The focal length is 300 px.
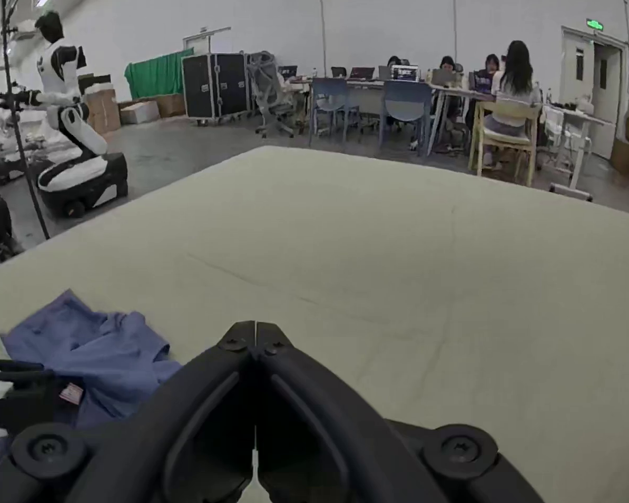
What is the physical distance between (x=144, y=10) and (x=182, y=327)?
1022.3 centimetres

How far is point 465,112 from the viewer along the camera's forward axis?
3714mm

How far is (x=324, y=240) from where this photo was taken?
651mm

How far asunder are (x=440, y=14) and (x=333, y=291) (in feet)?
18.769

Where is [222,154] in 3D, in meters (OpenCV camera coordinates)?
(-1.022, -1.092, 3.131)

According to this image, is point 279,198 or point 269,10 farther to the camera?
point 269,10

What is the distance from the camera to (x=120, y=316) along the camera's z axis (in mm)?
392

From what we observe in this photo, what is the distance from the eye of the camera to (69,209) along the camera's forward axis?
161.3cm

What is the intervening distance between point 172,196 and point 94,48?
1200.5 cm

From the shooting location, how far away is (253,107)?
5449 mm

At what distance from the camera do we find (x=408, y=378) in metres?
0.368

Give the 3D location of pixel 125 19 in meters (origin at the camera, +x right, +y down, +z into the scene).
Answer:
(-5.868, -7.437, 6.265)

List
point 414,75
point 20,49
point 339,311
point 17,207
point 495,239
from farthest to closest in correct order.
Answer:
1. point 20,49
2. point 414,75
3. point 17,207
4. point 495,239
5. point 339,311

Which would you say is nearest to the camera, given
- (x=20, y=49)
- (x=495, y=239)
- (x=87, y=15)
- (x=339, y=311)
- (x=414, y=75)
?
(x=339, y=311)

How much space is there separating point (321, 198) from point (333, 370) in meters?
0.555

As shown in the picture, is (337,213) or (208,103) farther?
(208,103)

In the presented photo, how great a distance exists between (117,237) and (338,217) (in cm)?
55.9

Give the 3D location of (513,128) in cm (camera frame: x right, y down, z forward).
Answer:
(178.6, -94.8, 212.4)

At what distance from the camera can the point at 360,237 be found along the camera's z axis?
66.4 centimetres

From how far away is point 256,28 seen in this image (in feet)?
17.230

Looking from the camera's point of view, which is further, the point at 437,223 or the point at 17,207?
the point at 17,207

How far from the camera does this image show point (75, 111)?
1484 millimetres

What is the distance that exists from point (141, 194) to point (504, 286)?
2462 millimetres
